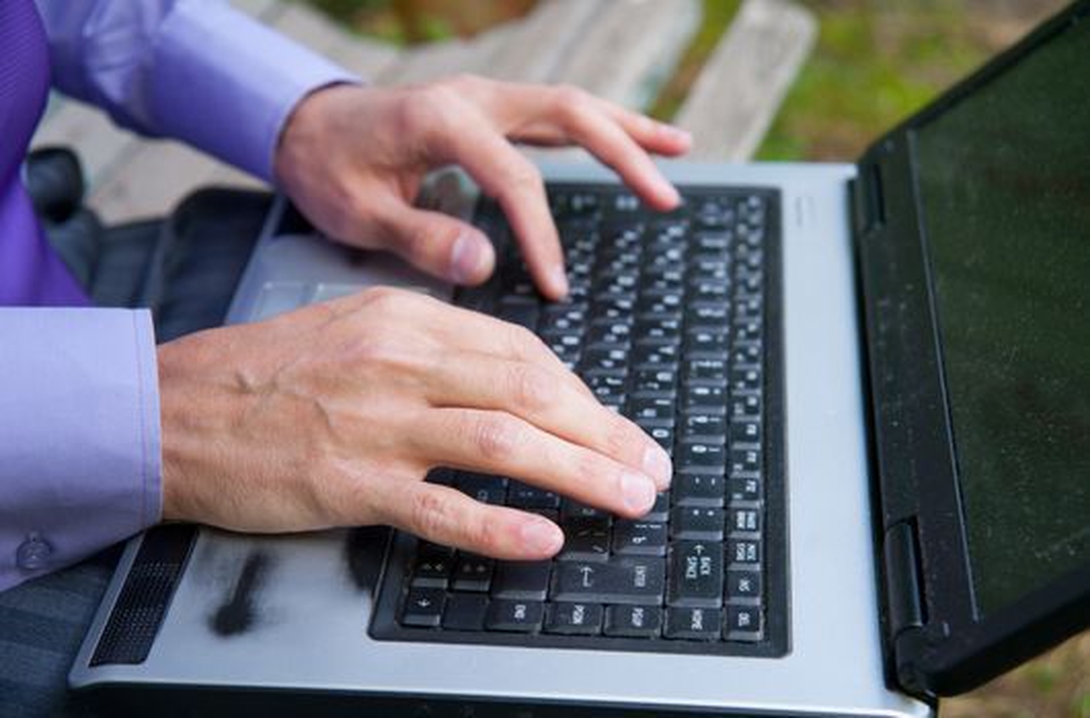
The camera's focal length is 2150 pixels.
i need the depth for the laptop screen at <1017, 310>
a) 202 mm b) 742 mm c) 387 mm
b) 742 mm
how big is the black key at <610, 581> lengthwise
a) 35 mm b) 17 mm
a) 35 mm
